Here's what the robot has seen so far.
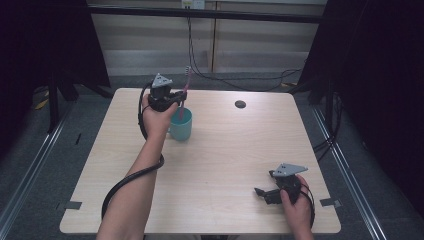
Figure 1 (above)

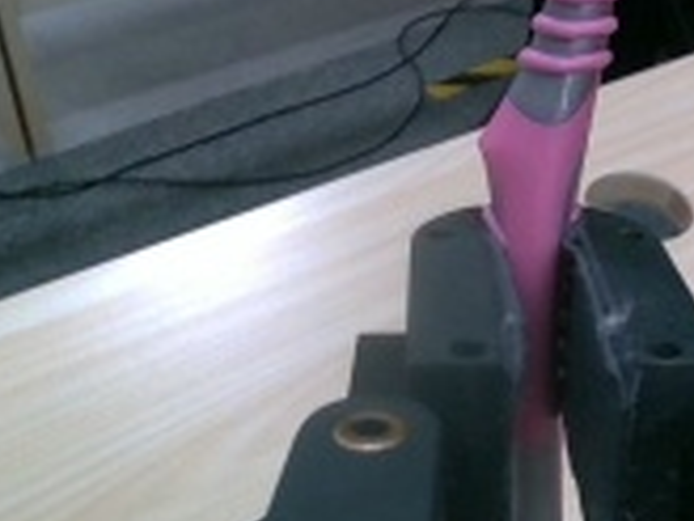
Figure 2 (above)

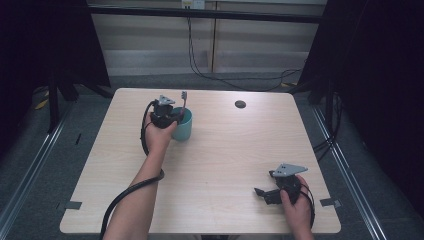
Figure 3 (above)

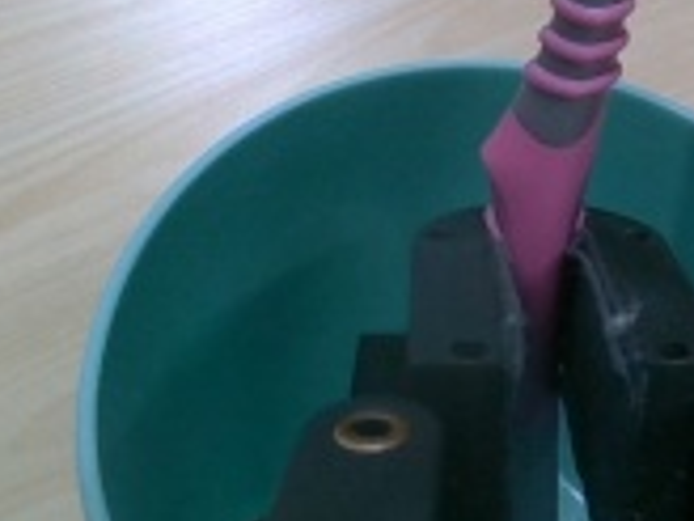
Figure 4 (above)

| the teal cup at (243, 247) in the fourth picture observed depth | 12 cm |
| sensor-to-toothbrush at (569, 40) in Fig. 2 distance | 9 cm |
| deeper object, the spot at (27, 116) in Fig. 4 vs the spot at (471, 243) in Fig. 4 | The spot at (27, 116) in Fig. 4 |
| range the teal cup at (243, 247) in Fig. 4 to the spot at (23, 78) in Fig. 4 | 17 cm |
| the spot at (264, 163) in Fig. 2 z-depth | 163 cm |
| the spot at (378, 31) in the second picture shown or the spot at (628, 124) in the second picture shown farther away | The spot at (378, 31) in the second picture shown |
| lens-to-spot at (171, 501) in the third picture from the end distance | 30 cm |
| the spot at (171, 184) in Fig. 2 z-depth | 155 cm |
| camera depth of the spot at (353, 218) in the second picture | 40 cm |
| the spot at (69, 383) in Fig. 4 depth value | 21 cm |
